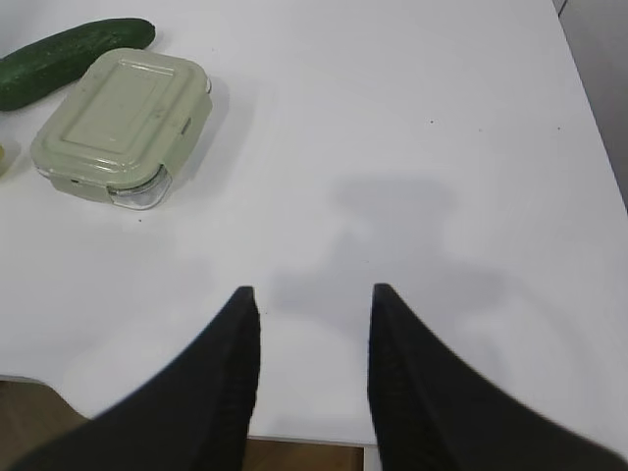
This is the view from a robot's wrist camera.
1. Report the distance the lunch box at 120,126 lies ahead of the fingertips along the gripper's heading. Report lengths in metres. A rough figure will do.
Around 0.27 metres
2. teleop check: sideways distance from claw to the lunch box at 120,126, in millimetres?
Left: 141 millimetres
